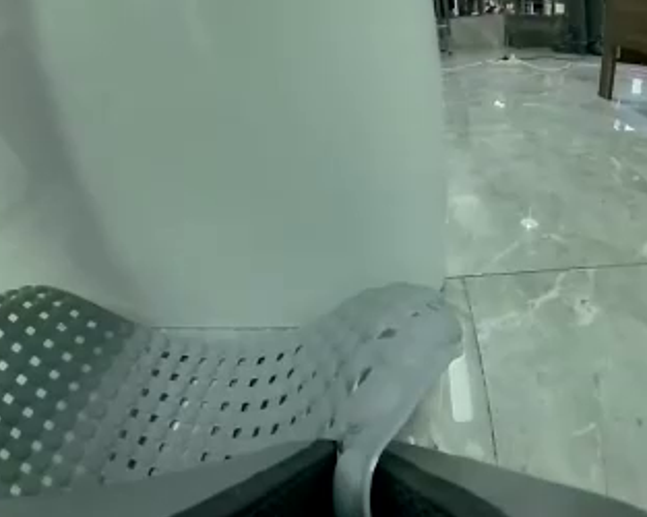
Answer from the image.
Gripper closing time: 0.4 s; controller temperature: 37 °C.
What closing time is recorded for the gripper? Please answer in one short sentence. The recorded gripper closing time is 0.4 s.
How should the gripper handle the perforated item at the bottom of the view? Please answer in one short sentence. It should grip the item's solid edge firmly but gently, so that the material is not bent or torn.
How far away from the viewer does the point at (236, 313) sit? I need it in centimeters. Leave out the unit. 35.7
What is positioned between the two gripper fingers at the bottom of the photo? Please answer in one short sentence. A narrow grey end of the item with many small holes is between the two gripper fingers.
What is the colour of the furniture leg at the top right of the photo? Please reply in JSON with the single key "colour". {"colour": "brown"}
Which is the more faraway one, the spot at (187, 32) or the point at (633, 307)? point at (633, 307)
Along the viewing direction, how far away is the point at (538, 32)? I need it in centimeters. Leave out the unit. 215.8
